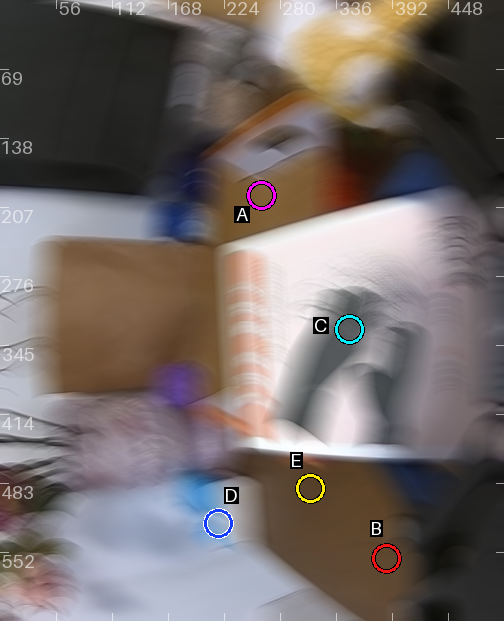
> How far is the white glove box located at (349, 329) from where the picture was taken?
That's 13.4 cm.
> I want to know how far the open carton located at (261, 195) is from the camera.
The depth is 50.0 cm.
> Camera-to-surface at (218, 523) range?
Somewhere near 46.2 cm.
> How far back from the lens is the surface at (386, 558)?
It's about 28.8 cm away.
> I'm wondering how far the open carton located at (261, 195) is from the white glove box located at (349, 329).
About 40.0 cm, straight-line.
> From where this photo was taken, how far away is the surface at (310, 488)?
It's roughly 38.7 cm from the lens.
